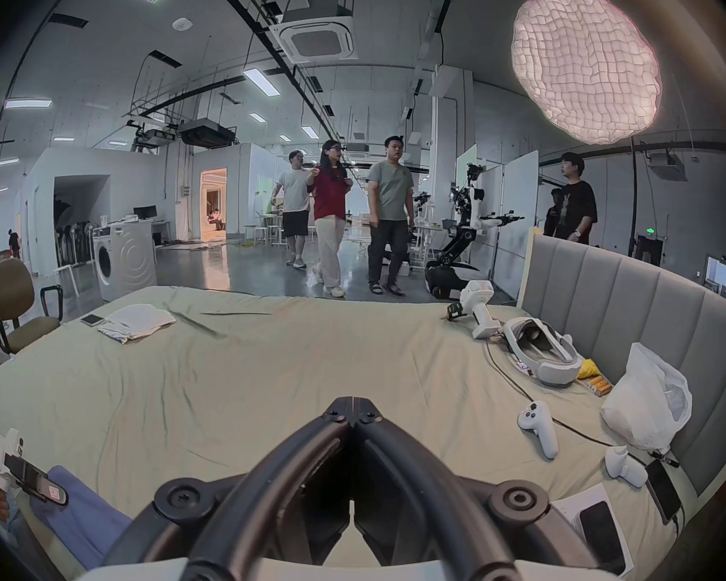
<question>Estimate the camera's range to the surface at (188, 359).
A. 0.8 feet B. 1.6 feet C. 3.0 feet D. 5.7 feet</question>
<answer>B.</answer>
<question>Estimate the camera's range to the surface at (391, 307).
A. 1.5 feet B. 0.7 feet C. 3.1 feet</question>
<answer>C.</answer>
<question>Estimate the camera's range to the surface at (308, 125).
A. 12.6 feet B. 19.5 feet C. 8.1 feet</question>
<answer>B.</answer>
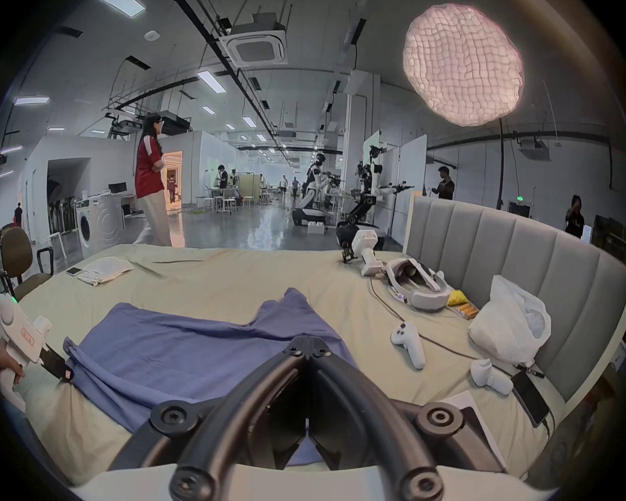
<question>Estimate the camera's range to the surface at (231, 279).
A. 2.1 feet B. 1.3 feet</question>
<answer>A.</answer>
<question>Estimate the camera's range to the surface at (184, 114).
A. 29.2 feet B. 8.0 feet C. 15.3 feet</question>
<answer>C.</answer>
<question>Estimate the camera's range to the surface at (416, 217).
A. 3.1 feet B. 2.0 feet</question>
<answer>A.</answer>
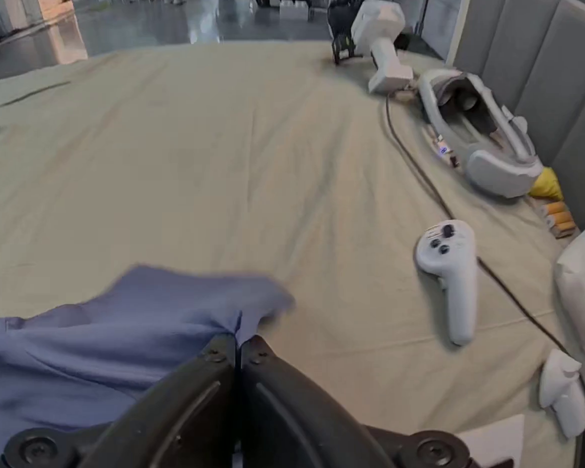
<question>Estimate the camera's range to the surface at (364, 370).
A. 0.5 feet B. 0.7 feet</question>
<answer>B.</answer>
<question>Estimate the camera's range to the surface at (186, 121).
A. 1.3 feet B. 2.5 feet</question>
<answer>A.</answer>
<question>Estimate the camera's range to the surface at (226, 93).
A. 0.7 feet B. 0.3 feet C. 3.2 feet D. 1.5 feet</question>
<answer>D.</answer>
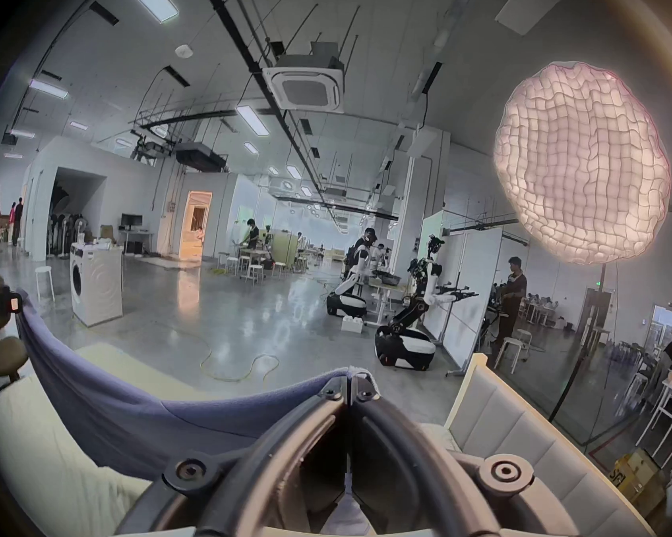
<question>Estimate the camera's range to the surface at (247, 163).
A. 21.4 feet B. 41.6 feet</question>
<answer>A.</answer>
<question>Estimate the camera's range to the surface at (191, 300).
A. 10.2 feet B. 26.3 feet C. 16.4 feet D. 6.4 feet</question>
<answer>A.</answer>
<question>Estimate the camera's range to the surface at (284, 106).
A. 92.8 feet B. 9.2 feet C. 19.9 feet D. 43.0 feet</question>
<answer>B.</answer>
